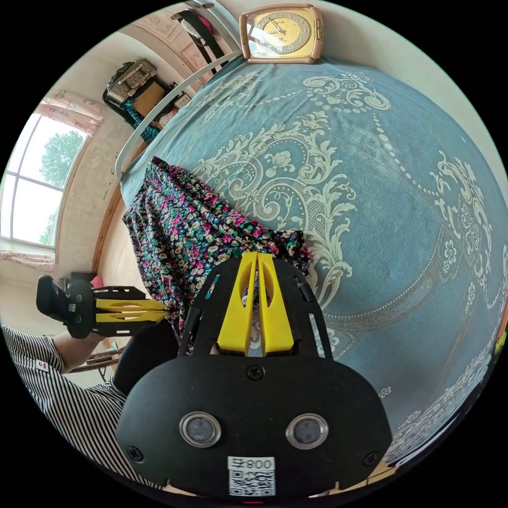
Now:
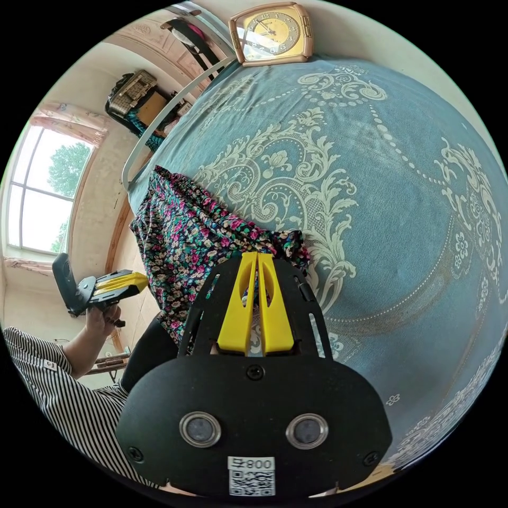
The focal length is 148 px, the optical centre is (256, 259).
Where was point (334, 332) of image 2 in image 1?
[331, 327]
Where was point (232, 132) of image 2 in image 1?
[234, 128]
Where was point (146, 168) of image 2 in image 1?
[141, 159]
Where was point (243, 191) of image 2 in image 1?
[244, 188]
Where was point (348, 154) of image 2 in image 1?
[350, 160]
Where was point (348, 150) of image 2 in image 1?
[350, 156]
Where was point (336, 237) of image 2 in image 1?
[335, 238]
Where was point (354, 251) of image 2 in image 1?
[351, 253]
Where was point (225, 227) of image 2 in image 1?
[227, 223]
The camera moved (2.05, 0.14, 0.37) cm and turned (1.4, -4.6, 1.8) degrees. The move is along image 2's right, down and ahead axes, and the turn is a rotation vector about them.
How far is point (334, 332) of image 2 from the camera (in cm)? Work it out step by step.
Same point in image 1: (331, 327)
Lens distortion: too large to triangulate
Depth by eye ≈ 17.3 cm
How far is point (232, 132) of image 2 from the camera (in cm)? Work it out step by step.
Same point in image 1: (234, 128)
Lens distortion: too large to triangulate
Depth by eye ≈ 30.3 cm
